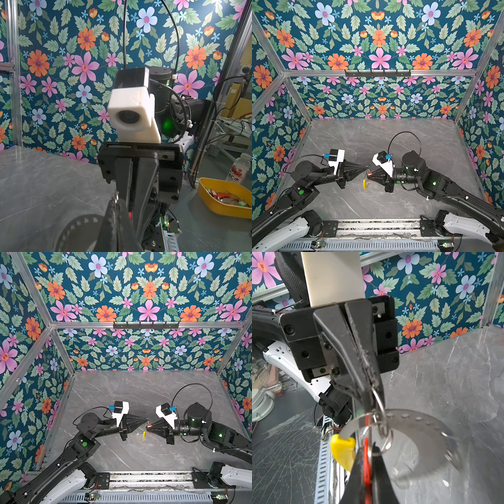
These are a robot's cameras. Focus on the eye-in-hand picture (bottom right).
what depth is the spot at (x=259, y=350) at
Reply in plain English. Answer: Depth: 35 cm.
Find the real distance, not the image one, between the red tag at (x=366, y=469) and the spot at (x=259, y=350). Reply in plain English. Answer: Around 43 cm, point to point.
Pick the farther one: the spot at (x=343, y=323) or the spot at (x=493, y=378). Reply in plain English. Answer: My answer is the spot at (x=493, y=378).
